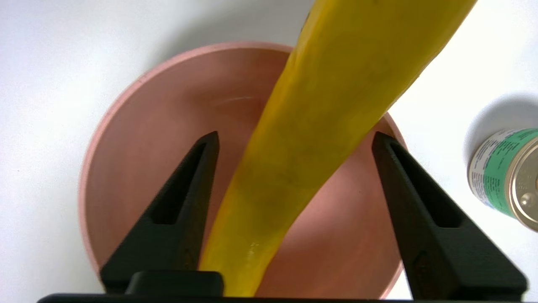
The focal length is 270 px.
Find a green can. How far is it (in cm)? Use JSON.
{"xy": [503, 166], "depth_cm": 16.9}
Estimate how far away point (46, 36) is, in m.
0.179
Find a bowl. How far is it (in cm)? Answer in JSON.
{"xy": [200, 95], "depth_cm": 15.2}
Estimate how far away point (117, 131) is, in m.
0.124
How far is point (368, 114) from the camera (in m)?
0.096
